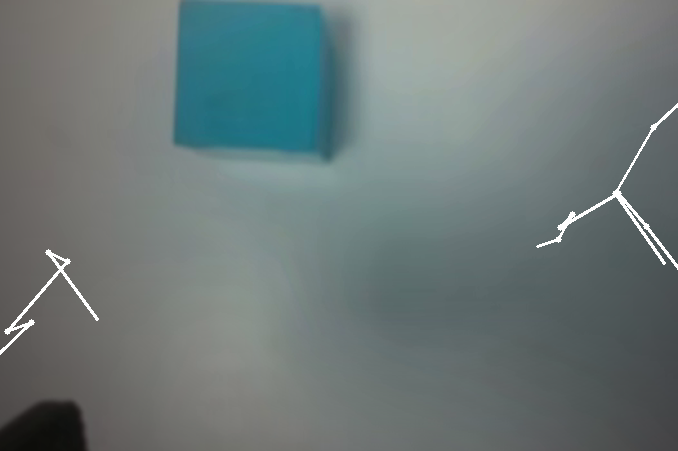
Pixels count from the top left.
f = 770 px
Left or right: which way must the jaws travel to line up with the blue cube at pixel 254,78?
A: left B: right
A: left
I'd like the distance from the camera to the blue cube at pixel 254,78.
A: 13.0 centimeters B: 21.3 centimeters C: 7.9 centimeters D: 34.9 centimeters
B: 21.3 centimeters
